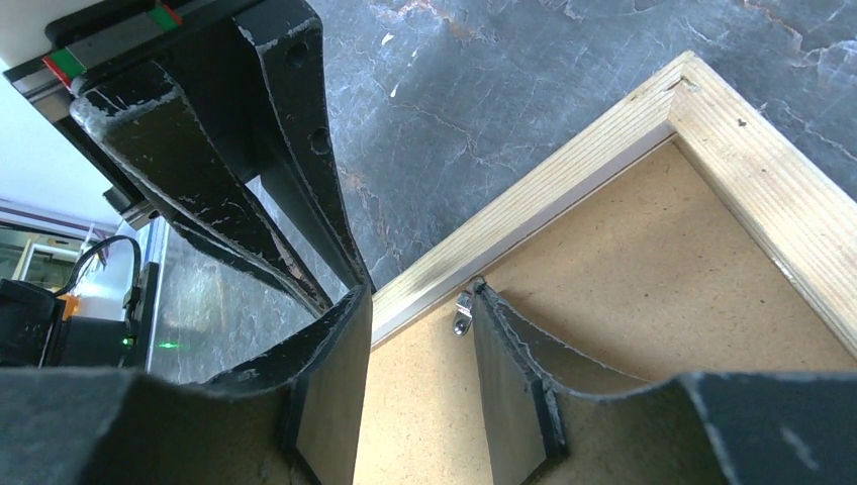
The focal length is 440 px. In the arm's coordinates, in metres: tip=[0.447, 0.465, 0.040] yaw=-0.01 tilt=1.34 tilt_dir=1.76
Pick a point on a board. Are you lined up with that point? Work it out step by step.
Board: pixel (658, 293)
Where the gripper would land if it went straight down: (450, 301)
Gap right in the image ≈ 0.069 m
Gap up in the image ≈ -0.009 m
Image right, in the arm's axes = (cos(yaw), sin(yaw)) = (cos(-0.01), sin(-0.01)) = (1.000, -0.010)
Image up, in the arm's axes = (-sin(yaw), cos(yaw)) = (0.010, 1.000)
Move = gap right · image right + gap up · image up = 0.069 · (1.000, -0.010) + (-0.009) · (0.010, 1.000) = (0.069, -0.010) m
Target = tip + move = (0.447, 0.465) + (0.069, -0.010) = (0.516, 0.455) m
Length of the move = √(0.069² + (-0.010)²) = 0.070 m
Lined up (within 0.02 m)? 0.070 ≥ 0.02, so no
